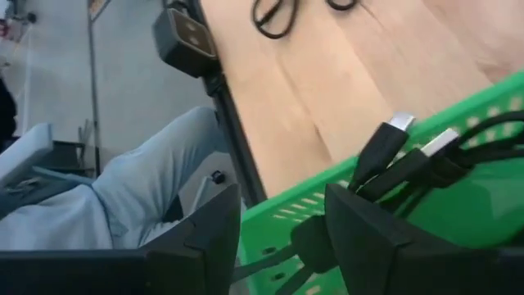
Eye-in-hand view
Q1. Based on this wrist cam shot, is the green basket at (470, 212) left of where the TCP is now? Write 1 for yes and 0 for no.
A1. 0

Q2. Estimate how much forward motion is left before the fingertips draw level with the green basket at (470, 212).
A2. 16 millimeters

